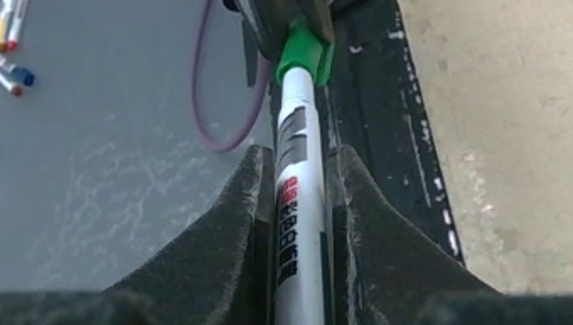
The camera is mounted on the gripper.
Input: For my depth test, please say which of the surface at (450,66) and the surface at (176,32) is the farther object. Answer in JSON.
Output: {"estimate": "surface at (176,32)"}
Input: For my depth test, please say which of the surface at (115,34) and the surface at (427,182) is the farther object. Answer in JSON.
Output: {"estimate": "surface at (115,34)"}
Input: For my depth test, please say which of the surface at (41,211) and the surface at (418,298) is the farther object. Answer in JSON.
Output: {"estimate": "surface at (41,211)"}
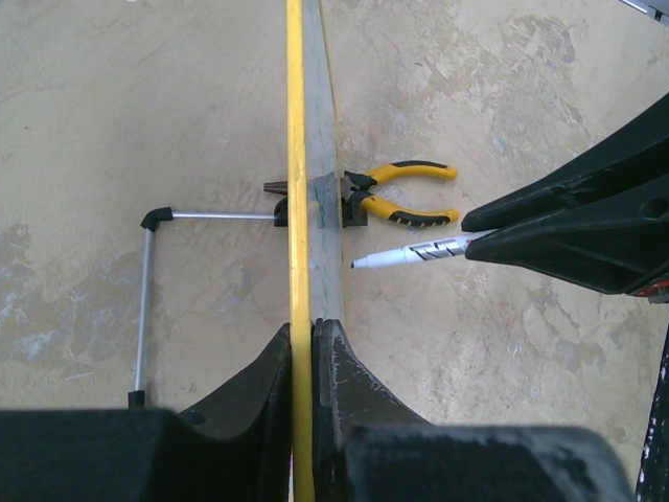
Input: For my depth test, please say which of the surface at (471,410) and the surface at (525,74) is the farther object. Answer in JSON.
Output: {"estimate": "surface at (525,74)"}
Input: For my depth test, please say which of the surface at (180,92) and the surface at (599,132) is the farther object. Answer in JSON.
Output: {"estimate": "surface at (599,132)"}
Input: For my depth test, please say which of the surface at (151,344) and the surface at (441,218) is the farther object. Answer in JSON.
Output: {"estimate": "surface at (441,218)"}
